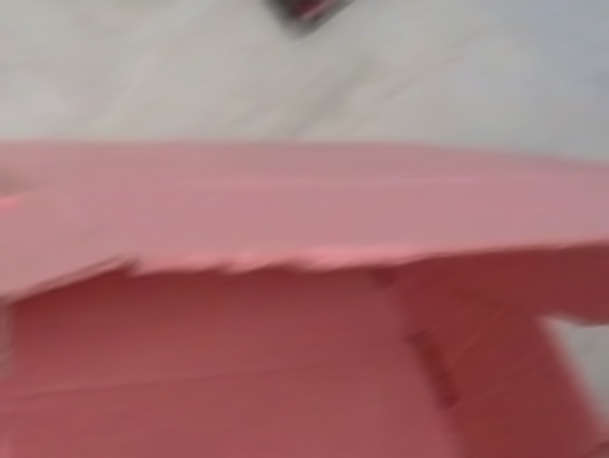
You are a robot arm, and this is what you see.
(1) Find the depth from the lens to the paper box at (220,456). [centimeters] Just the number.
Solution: 23.3
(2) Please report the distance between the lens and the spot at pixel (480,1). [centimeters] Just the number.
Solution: 46.0
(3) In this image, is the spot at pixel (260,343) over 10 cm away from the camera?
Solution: yes
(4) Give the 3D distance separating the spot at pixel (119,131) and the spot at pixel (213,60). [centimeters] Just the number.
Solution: 6.0
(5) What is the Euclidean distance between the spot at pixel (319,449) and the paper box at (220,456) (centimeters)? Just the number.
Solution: 2.9
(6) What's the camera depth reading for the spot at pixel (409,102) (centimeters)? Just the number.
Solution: 38.1
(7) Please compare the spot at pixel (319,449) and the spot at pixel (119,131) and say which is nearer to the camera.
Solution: spot at pixel (319,449)
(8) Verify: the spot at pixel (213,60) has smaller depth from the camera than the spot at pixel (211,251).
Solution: no
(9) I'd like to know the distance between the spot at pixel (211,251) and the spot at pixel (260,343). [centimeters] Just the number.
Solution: 16.3
